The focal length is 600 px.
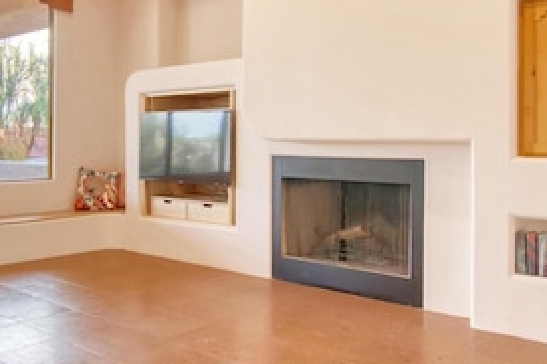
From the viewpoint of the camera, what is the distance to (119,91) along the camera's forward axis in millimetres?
6485

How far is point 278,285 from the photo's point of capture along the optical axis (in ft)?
15.4

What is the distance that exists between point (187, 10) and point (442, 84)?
3365 mm

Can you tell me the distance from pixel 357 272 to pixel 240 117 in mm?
1565

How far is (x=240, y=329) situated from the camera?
361 cm

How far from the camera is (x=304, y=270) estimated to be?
4768 mm

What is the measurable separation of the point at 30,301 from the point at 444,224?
2808 millimetres

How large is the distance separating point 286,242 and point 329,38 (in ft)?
5.41

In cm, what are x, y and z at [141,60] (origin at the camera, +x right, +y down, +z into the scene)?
(-143, -132, 626)

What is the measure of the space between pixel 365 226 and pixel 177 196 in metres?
1.92

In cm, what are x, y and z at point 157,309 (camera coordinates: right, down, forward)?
(-77, 83, 393)

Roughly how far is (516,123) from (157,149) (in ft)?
10.3

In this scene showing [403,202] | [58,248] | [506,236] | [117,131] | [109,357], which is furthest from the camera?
[117,131]

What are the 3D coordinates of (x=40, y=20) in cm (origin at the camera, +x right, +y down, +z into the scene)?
(-242, -168, 585)

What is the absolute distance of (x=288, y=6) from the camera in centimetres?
441

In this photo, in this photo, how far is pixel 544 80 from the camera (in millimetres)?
3665

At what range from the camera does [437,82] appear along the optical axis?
150 inches

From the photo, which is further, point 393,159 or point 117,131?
point 117,131

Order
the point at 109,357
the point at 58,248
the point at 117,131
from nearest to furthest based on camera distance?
the point at 109,357 → the point at 58,248 → the point at 117,131

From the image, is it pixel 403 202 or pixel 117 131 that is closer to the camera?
pixel 403 202

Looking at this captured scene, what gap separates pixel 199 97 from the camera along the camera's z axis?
19.3 ft

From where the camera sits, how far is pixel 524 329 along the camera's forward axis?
3.71m

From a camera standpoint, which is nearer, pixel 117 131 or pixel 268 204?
pixel 268 204
